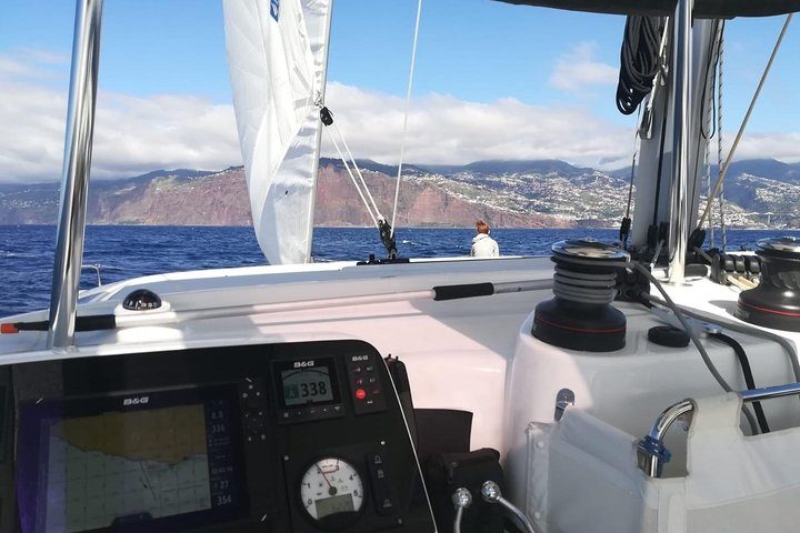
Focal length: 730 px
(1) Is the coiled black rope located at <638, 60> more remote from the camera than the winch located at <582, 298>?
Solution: Yes
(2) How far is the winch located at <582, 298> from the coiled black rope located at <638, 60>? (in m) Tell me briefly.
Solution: ~1.90 m
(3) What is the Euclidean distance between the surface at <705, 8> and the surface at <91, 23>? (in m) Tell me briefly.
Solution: 1.93 m
